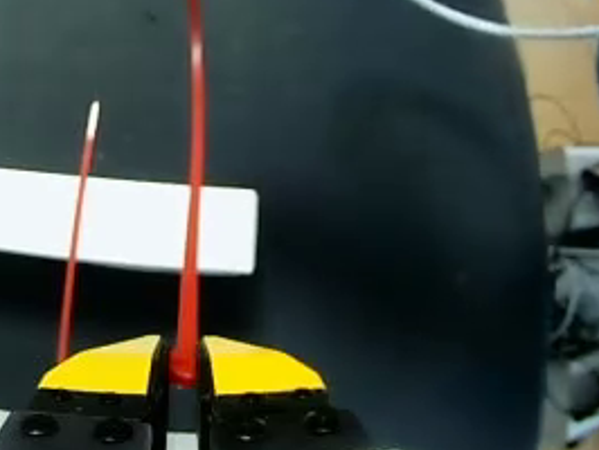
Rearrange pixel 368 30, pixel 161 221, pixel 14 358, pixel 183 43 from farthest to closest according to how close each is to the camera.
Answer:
pixel 368 30
pixel 183 43
pixel 14 358
pixel 161 221

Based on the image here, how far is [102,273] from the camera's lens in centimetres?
41.9

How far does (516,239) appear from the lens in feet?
1.783

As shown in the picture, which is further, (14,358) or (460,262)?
(460,262)

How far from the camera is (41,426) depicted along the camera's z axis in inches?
2.81

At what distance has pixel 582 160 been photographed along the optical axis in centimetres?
116.9

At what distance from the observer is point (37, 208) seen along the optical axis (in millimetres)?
310

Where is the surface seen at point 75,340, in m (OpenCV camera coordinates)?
(-0.201, 0.116, 0.403)

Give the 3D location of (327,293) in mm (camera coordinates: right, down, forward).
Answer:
(29, 68, 473)

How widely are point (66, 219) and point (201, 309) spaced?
0.550ft

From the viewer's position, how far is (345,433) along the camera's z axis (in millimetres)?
80

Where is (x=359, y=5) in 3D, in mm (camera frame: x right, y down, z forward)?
(82, -259, 533)

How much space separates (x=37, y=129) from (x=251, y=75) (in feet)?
0.758

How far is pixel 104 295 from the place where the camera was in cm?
41.6

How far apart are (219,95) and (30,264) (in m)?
0.256

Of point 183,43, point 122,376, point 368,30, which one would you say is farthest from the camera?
point 368,30

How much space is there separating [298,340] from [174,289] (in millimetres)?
129

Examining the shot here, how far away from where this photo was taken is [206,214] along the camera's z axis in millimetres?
343

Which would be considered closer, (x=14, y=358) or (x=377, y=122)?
(x=14, y=358)

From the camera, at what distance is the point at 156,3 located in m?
0.467

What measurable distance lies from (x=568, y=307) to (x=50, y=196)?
130.6cm

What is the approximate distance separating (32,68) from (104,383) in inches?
17.78

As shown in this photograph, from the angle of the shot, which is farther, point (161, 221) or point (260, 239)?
point (260, 239)
